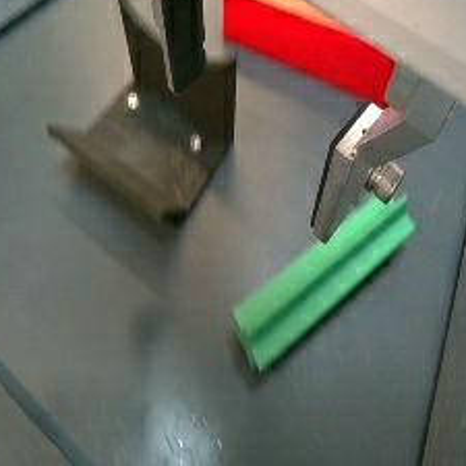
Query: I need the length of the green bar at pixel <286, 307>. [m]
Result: Roughly 0.149 metres.
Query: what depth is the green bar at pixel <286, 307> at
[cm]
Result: Roughly 21.6 centimetres.
